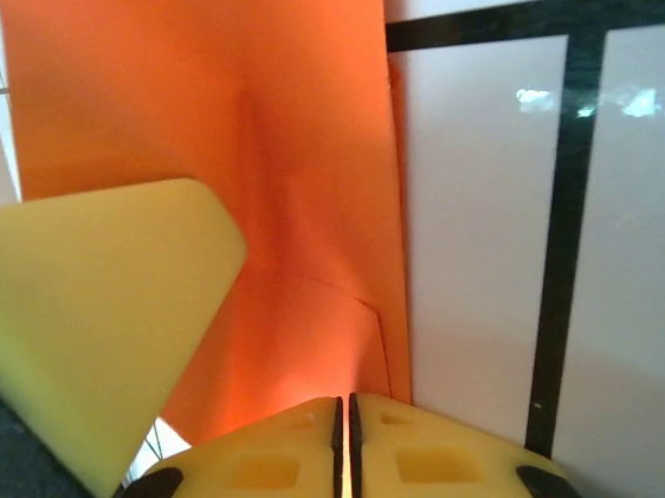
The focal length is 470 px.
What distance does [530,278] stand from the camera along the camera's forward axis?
0.060 meters

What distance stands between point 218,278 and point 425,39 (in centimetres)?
4.5

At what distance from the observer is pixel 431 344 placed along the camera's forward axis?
0.077 meters

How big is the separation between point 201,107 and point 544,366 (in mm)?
70

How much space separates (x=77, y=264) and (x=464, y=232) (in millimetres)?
49

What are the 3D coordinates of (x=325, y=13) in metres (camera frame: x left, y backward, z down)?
(0.001, -0.068, -0.035)

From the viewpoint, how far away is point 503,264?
0.063 m

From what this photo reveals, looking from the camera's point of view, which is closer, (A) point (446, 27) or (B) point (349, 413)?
(A) point (446, 27)

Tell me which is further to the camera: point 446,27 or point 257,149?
point 257,149

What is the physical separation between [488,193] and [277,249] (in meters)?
0.048

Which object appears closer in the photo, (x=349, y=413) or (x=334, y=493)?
(x=334, y=493)

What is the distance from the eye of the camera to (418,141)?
0.225 ft

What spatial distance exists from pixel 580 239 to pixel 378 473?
0.040 meters

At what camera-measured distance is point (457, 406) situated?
0.252ft

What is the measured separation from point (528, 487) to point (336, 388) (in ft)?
0.149

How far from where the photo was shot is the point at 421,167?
0.069 meters

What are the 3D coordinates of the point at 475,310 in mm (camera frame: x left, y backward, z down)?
(-21, -69, 9)

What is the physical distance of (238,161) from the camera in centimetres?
9.1

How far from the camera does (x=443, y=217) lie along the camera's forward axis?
0.226 ft

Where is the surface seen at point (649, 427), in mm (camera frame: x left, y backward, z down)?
(-37, -54, 21)

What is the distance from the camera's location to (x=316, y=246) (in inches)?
3.49
